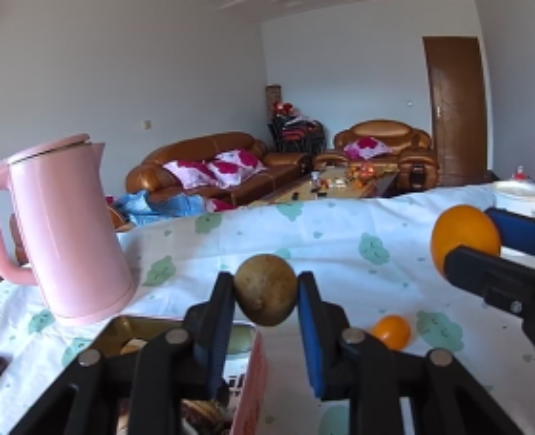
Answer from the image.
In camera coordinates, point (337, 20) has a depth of 3.65 m.
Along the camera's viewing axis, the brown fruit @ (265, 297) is 0.10 m out.
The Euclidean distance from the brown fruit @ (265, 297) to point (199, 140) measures 3.19 m.
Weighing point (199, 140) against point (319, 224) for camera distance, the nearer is point (319, 224).
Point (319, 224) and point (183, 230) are 0.21 m apart.
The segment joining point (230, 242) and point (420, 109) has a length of 4.18 m.
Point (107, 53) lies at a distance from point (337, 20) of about 3.35 m.
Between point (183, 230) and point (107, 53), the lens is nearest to point (183, 230).
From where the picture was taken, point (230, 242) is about 0.44 m away.
